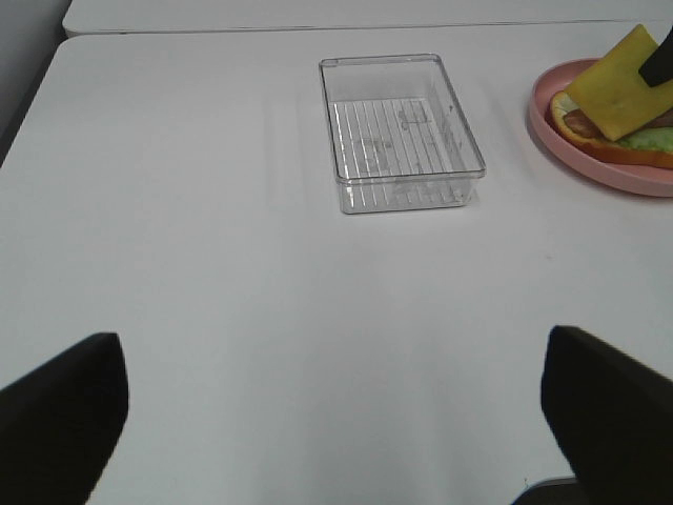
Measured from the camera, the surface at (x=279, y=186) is 19.9 in away.
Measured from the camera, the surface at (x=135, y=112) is 22.7 in away.
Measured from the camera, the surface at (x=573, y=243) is 18.4 in away.
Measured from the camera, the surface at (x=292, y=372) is 15.0 in away.
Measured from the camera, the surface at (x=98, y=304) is 16.4 in away.
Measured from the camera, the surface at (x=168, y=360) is 15.2 in away.
